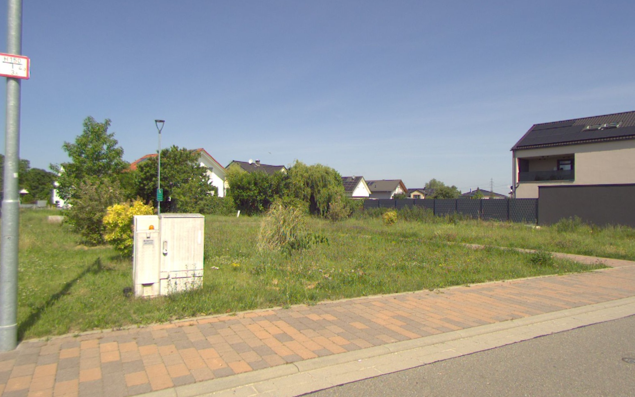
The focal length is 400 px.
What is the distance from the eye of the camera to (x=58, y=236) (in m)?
11.9

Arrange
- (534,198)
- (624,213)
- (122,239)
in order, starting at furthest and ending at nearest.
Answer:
(534,198) → (624,213) → (122,239)

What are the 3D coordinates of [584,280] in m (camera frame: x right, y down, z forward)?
(4.84, 1.43, 7.46)

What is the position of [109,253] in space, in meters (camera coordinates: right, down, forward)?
(-4.43, 1.12, 8.46)

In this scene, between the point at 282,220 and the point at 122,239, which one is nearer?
the point at 122,239

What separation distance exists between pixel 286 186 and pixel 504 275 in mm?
39346

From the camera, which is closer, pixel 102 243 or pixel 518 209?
pixel 102 243

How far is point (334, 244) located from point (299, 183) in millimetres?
32865

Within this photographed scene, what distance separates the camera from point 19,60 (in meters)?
3.64

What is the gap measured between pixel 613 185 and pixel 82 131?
34153 mm

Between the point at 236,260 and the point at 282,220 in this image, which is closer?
the point at 236,260

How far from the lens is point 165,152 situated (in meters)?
36.3

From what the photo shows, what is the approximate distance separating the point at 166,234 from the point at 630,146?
36913 mm

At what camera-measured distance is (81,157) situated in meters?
15.3

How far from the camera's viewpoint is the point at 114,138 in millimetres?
16224

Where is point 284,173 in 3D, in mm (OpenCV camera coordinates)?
(-3729, -2714, 45406)

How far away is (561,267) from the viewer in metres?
8.70

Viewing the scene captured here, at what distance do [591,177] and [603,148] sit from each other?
2.32 meters

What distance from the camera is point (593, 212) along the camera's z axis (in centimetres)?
3091

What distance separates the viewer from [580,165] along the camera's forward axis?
33.9 m

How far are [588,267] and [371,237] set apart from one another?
6.57m

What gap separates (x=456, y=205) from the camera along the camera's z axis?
39.8 meters

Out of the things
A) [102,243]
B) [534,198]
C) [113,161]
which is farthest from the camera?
[534,198]
